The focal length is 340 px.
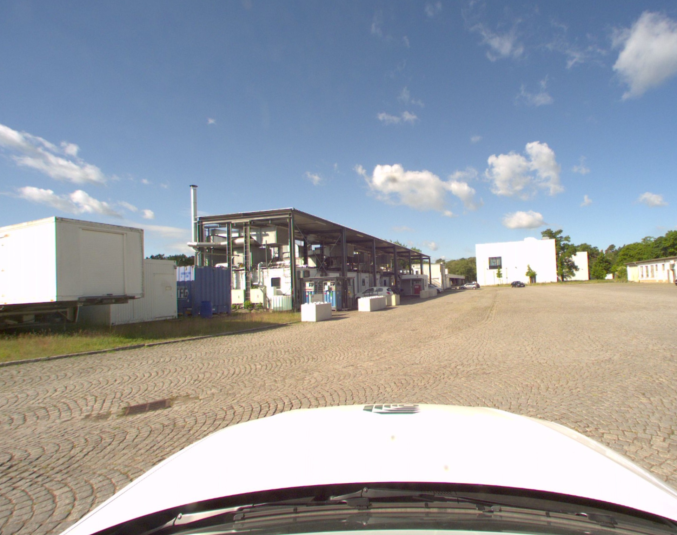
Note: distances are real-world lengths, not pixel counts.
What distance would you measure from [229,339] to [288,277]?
12399 mm

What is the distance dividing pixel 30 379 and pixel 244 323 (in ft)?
25.1

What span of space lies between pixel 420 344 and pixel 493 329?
10.6 feet

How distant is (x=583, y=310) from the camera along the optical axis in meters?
14.6

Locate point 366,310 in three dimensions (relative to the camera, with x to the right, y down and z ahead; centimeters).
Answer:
(191, 270, 2136)

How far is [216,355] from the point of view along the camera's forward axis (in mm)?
9132

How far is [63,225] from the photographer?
11345 mm

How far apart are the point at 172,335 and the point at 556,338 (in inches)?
477

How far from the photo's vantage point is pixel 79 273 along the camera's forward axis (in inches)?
456

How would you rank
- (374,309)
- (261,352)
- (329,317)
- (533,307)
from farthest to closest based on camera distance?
1. (374,309)
2. (533,307)
3. (329,317)
4. (261,352)

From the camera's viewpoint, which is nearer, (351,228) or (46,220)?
(46,220)

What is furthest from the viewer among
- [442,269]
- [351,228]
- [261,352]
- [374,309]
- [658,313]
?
[442,269]

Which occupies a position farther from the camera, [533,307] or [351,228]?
[351,228]

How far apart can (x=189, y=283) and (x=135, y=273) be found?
6.33 metres

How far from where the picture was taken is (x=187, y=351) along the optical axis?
988 centimetres

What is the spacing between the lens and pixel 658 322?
30.4 ft

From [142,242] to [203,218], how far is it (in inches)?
585

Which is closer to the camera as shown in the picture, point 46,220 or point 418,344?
point 418,344

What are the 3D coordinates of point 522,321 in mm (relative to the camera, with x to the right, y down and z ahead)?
(7001, 2014, 12001)

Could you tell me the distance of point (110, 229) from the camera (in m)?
12.4

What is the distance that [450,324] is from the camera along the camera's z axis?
1322cm

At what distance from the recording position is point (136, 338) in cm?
1201

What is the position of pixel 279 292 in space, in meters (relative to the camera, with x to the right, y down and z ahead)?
(-3.92, 1.74, 24.54)
